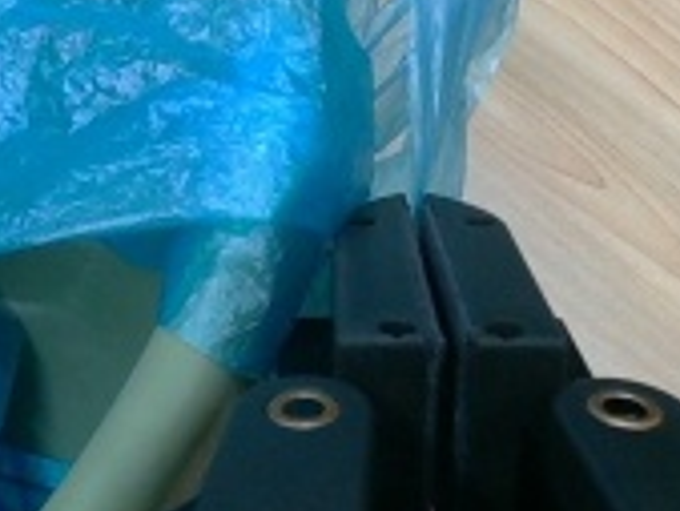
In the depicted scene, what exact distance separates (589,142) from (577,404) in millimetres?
269

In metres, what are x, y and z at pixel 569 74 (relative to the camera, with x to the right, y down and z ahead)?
(0.089, -0.071, 0.339)

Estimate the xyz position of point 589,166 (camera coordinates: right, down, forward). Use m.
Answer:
(0.091, -0.033, 0.321)

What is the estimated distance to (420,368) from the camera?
0.08 m

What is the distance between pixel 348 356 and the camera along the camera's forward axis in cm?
7.8

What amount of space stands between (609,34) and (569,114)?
0.146 ft

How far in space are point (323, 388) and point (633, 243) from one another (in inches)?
10.03

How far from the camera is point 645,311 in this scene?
0.29 m

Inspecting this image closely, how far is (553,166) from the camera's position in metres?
0.32

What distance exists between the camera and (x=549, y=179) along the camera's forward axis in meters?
0.32

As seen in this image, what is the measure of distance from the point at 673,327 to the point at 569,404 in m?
0.24

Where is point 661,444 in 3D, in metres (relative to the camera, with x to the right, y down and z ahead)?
(0.024, 0.014, 0.067)

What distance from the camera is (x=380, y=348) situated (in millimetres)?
78

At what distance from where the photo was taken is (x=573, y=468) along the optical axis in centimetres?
6.8

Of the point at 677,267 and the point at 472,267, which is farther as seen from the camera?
the point at 677,267

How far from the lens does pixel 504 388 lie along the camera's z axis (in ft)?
0.26

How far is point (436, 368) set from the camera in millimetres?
80

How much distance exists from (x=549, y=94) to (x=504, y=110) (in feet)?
0.06
